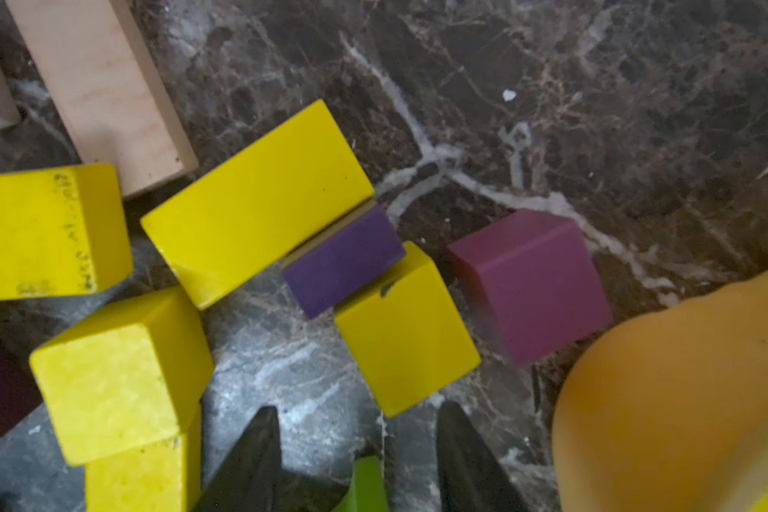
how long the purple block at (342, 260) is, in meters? 0.030 meters.
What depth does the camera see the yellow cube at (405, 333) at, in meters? 0.103 meters.
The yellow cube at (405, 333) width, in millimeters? 29 millimeters.
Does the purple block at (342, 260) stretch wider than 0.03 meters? No.
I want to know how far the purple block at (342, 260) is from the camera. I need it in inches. 3.9 inches.
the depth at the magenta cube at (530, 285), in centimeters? 10.4 centimeters.
